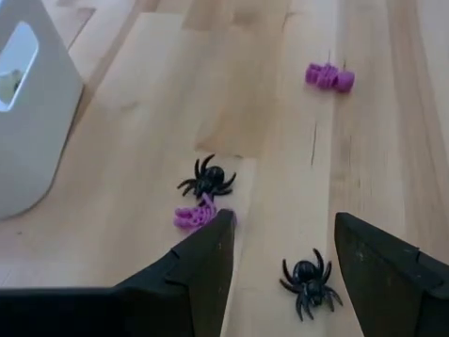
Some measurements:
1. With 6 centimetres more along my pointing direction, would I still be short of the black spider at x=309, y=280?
no
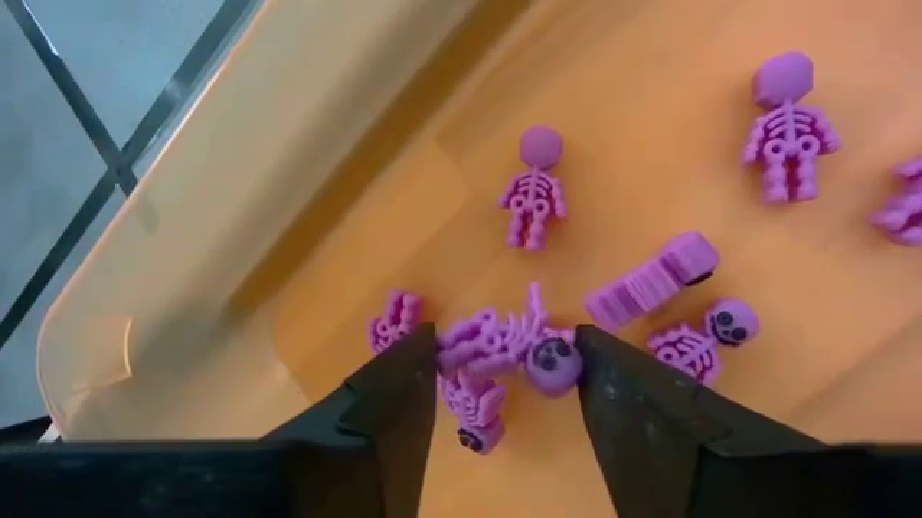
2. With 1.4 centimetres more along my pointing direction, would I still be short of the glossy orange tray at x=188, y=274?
yes
